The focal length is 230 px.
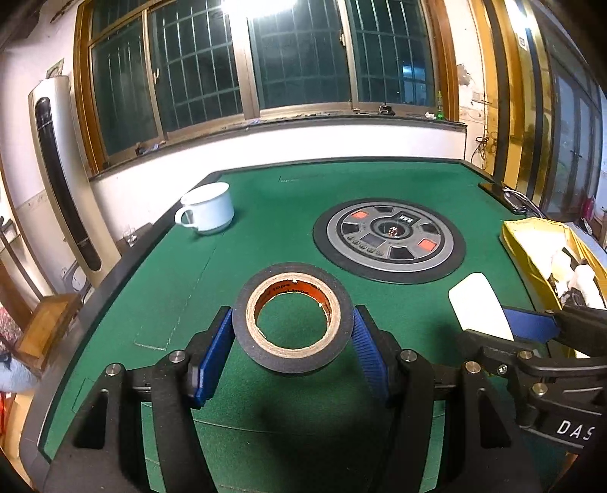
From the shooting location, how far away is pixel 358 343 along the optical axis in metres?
0.099

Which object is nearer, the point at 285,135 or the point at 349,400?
the point at 349,400

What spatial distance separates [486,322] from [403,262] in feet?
0.534

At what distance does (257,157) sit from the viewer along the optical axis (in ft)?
4.231

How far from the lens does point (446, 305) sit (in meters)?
0.195

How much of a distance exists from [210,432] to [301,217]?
0.326m

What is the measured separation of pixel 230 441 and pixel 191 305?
15.8cm

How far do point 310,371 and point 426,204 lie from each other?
1.309ft

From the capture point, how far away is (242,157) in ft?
4.223

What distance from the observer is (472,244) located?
264mm

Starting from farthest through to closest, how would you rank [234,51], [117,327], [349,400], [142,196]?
1. [142,196]
2. [234,51]
3. [117,327]
4. [349,400]

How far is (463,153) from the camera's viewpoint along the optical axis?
1.189 metres

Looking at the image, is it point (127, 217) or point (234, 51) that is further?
point (127, 217)

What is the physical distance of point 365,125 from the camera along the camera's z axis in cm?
116.9

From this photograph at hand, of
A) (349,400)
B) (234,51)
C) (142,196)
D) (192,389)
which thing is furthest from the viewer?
(142,196)

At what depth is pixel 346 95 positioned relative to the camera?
1.195m

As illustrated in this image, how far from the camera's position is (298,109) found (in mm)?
1238

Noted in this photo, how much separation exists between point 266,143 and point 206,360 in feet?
4.403

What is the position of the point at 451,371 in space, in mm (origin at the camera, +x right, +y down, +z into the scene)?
(61, 46, 65)

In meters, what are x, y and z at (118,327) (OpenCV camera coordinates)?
(-0.208, 0.095, 0.215)

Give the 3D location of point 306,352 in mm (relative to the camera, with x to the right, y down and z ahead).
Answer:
(7, 46, 98)

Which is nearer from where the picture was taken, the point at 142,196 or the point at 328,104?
the point at 328,104

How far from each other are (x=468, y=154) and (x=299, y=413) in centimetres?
178.8
